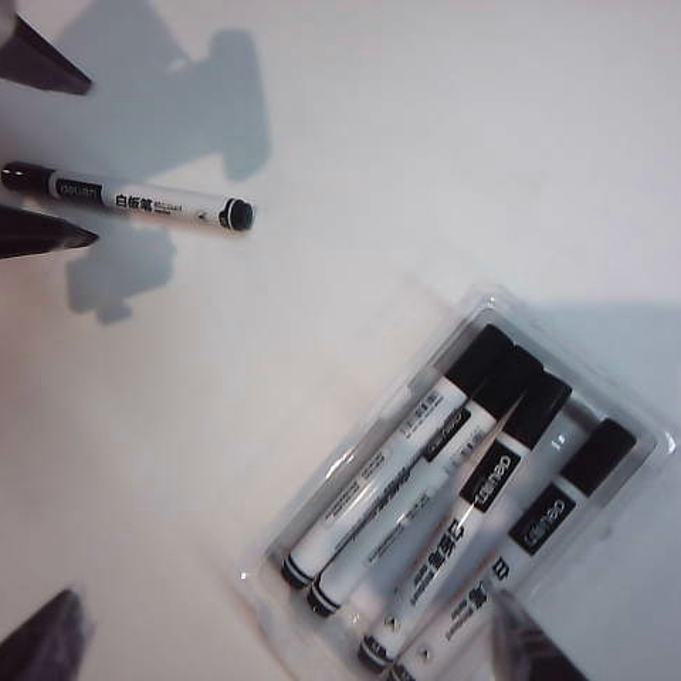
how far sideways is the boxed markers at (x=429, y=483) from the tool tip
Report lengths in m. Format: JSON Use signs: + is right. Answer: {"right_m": 0.042}
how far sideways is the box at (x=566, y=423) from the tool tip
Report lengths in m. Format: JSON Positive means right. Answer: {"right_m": 0.100}
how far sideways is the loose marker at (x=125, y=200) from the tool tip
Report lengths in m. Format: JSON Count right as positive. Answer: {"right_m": -0.110}
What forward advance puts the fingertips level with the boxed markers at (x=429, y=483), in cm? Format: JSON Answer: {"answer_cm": 14.1}
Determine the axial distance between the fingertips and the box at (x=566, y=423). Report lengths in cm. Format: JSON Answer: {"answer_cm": 15.6}
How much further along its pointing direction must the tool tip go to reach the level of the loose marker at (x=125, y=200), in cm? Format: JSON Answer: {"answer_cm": 25.8}
